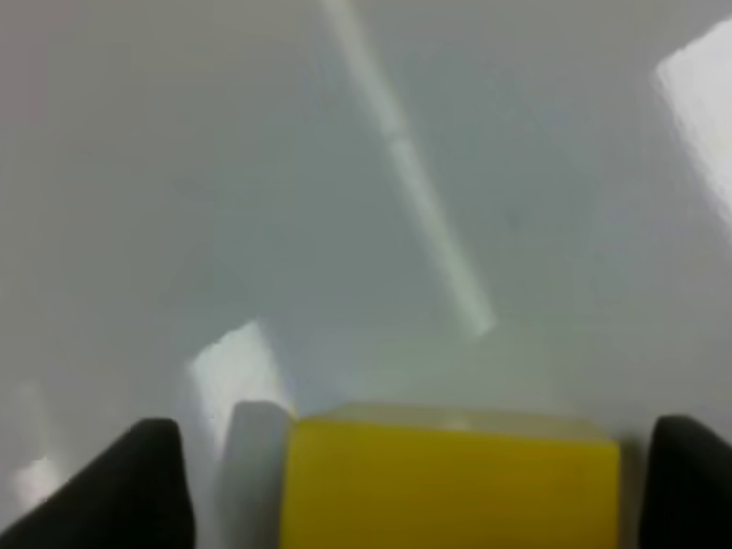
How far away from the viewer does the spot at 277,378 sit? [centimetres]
Roughly 13.9 centimetres from the viewpoint.
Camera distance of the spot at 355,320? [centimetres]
About 13.9 centimetres from the camera.
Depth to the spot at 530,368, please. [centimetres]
That's 13.5 centimetres.
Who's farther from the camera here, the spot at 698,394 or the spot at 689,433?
That would be the spot at 698,394.
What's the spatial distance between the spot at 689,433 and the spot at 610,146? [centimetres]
~5.2 centimetres
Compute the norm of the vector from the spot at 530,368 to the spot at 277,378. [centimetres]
approx 4.4 centimetres
